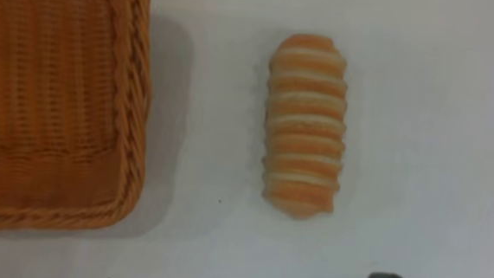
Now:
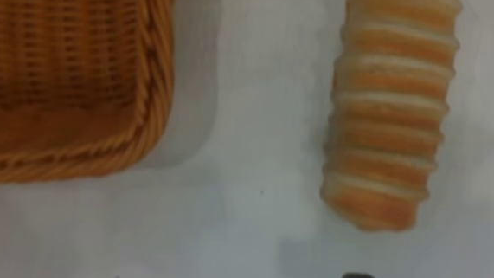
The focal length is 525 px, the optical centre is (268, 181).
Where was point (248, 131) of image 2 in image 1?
[206, 157]
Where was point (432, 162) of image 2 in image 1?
[338, 162]
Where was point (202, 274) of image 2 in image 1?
[175, 269]
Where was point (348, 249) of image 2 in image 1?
[287, 239]
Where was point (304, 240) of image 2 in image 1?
[254, 235]
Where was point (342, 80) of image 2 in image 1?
[270, 112]
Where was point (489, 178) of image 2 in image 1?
[383, 179]
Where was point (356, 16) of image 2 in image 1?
[276, 70]
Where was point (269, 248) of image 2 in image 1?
[227, 243]
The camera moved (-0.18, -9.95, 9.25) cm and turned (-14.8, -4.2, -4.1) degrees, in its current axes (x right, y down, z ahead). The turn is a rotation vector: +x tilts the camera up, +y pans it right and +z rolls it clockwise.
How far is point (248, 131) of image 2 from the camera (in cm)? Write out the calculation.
In image 1: (206, 157)
Lens distortion: small
With the camera's turn undone = (206, 157) rotated by (14.8, 4.2, 4.1) degrees = (250, 14)
Shift in y = 14 − 131 = -117 px
Pixels from centre = 14 − 181 = -167 px
Depth = (focal length × move down − pixels from centre × move ahead) / shift = (525 × (-9.95) − (-167) × 9.25) / (-117) = (-5223.75 − (-1544.75)) / (-117) = -3679 / (-117) = 31.4 cm
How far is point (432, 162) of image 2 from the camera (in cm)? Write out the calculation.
In image 1: (338, 162)
Lens distortion: small
With the camera's turn undone = (338, 162) rotated by (14.8, 4.2, 4.1) degrees = (388, 28)
Shift in y = 28 − 162 = -134 px
Pixels from centre = 28 − 181 = -153 px
Depth = (focal length × move down − pixels from centre × move ahead) / shift = (525 × (-9.95) − (-153) × 9.25) / (-134) = (-5223.75 − (-1415.25)) / (-134) = -3808.5 / (-134) = 28.4 cm
